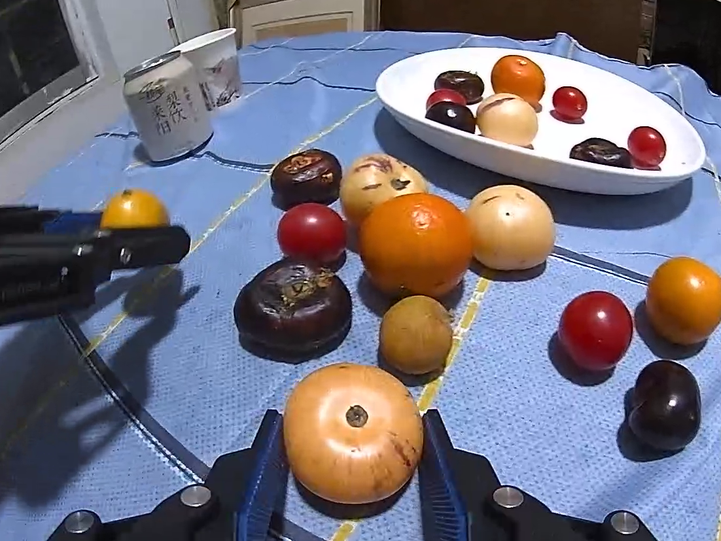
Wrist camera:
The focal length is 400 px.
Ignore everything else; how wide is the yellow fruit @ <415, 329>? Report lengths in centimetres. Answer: Roughly 2.5 centimetres
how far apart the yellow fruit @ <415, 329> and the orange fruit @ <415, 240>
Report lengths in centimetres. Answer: Roughly 3.3 centimetres
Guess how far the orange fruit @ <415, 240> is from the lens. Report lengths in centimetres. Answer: Roughly 14.3 centimetres
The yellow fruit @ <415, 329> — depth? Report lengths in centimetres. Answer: Roughly 13.6 centimetres
